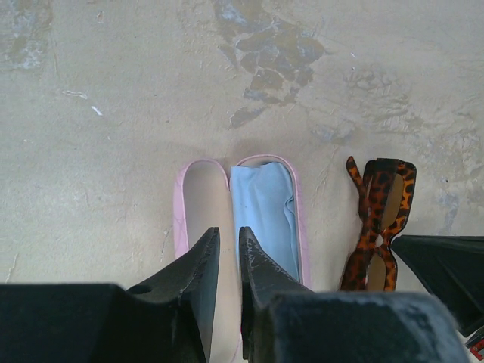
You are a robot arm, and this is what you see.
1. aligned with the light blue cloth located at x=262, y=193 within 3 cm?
No.
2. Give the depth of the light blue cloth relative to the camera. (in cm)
23.1
